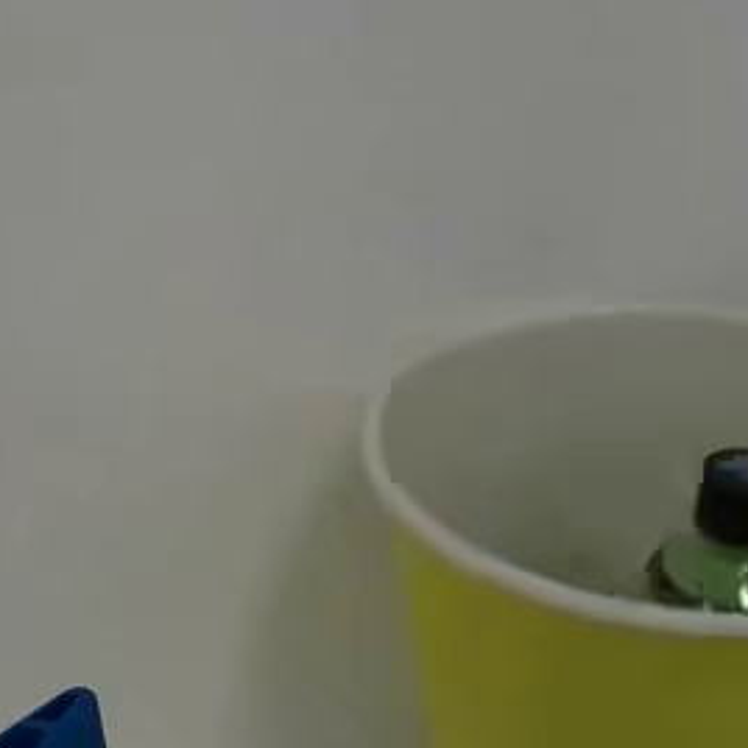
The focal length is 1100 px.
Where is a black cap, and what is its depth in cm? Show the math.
Pixel: (735, 495)
Opposite edges: (743, 450), (743, 548)
Apparent span = 548 - 450 = 98 px
Real span ~ 3.4 cm
Distance from the camera = focal length * real span / apparent span = 1100 * 3.4 / 98 = 38.2 cm
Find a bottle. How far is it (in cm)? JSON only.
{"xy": [735, 545], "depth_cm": 37.8}
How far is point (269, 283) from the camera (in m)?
0.377
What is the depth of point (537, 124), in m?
0.391
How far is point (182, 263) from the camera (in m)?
0.363
